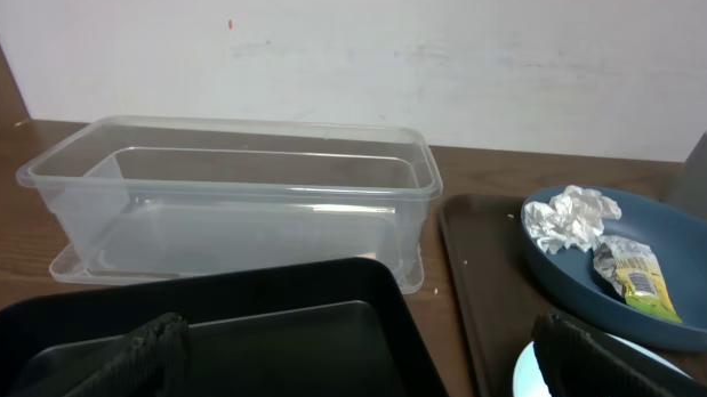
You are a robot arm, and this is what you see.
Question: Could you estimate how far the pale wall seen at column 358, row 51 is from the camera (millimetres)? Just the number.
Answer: 541

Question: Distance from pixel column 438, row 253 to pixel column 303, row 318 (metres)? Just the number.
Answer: 0.154

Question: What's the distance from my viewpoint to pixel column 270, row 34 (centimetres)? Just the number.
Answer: 53.3

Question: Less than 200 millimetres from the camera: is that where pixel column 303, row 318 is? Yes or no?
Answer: no

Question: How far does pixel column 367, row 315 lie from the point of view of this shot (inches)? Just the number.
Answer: 11.9

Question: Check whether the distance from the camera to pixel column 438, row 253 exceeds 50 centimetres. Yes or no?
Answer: no

